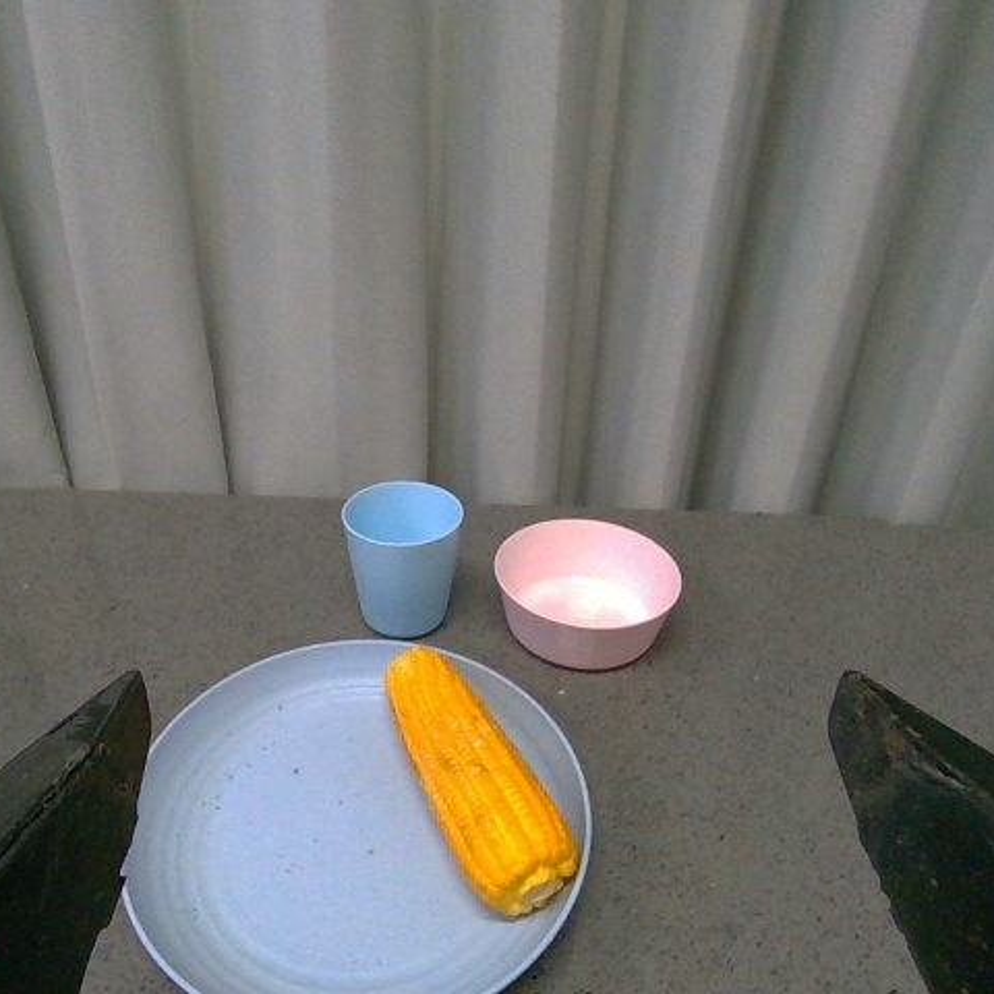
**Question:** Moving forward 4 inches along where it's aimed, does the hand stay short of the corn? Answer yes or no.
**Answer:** Yes

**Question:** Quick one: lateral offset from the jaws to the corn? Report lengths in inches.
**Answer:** Right: 1.0 inches

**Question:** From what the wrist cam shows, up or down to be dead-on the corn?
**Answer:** Down

